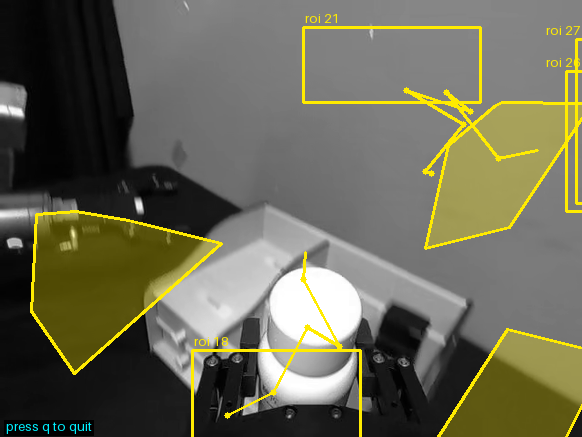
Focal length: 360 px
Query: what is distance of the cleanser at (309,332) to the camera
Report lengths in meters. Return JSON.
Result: {"estimate_m": 0.120}
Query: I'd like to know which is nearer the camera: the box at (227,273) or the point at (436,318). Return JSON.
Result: {"estimate": "point at (436,318)"}
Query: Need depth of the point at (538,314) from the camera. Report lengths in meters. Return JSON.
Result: {"estimate_m": 0.438}
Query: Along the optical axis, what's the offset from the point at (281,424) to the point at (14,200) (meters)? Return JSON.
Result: {"estimate_m": 0.278}
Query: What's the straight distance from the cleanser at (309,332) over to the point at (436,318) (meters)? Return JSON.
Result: {"estimate_m": 0.291}
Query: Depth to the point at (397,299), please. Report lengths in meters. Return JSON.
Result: {"estimate_m": 0.390}
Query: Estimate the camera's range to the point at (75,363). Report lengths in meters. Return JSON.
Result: {"estimate_m": 0.392}
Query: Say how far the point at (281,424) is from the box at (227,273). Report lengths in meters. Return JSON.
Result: {"estimate_m": 0.339}
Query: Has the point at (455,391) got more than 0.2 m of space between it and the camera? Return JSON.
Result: {"estimate": true}
